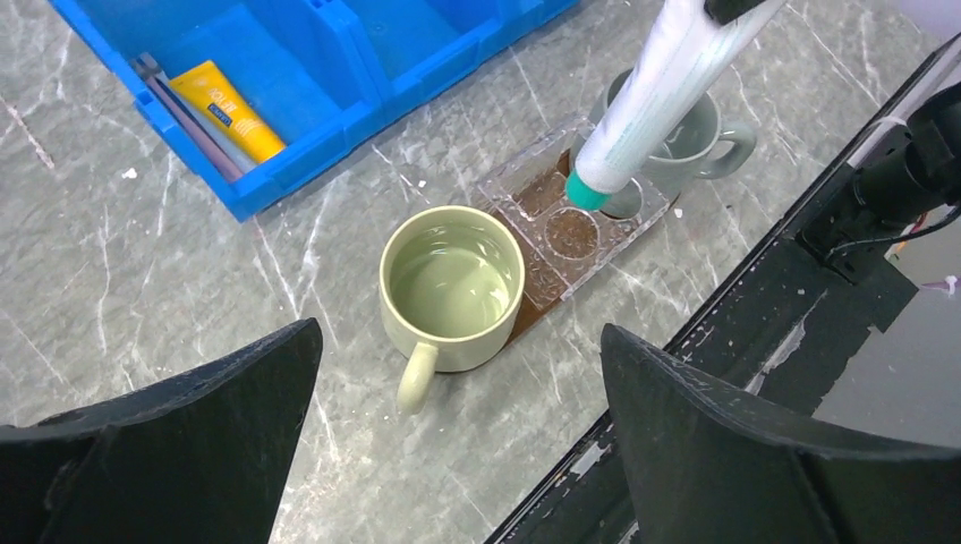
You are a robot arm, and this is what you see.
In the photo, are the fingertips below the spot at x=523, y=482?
no
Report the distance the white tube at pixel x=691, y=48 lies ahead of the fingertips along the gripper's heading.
around 4.4in
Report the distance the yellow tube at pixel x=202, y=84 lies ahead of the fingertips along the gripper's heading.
around 13.2in
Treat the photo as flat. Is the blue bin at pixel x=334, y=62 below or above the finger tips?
above
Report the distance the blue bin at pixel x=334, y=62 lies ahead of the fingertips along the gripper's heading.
around 12.2in
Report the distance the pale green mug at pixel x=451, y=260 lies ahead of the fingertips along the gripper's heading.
around 6.6in
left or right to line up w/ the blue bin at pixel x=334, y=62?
left
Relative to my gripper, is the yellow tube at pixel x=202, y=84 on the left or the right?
left
